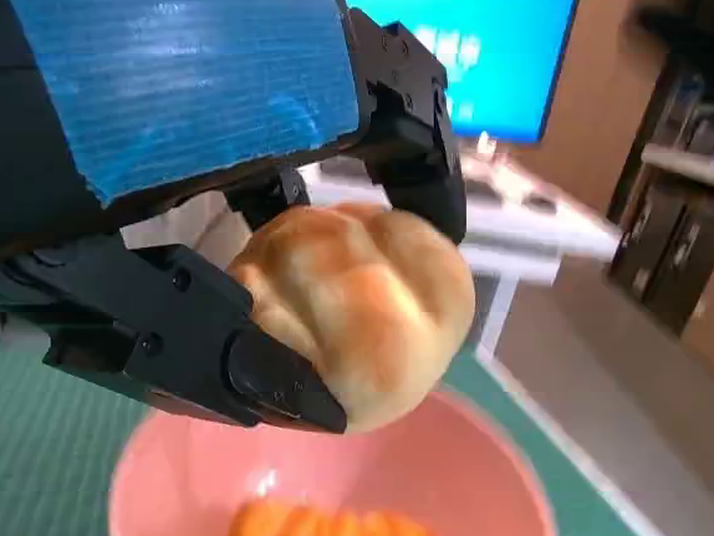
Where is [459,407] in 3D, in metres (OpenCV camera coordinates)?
(0.056, 0.077, 0.265)

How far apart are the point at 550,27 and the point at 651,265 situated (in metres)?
1.74

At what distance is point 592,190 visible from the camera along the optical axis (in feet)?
8.88

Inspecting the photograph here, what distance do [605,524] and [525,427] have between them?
0.334 feet

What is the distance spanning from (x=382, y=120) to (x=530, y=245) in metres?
0.98

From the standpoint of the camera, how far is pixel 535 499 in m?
0.21

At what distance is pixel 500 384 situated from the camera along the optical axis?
478 mm

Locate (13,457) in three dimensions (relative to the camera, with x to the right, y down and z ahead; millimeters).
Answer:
(-219, 120, 311)

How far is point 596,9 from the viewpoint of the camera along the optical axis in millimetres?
2438

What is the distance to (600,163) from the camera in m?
2.65

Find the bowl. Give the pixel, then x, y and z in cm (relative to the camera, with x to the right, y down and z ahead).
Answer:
(496, 473), at (7.0, 10.3, 24.0)

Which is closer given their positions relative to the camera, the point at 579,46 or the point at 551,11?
the point at 551,11

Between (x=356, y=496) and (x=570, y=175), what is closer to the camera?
(x=356, y=496)

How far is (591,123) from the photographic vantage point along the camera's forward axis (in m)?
2.59

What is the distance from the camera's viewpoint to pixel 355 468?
0.29 meters

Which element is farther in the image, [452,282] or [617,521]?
[617,521]

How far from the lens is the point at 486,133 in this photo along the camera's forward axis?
1069mm

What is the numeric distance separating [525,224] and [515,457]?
81.4 cm
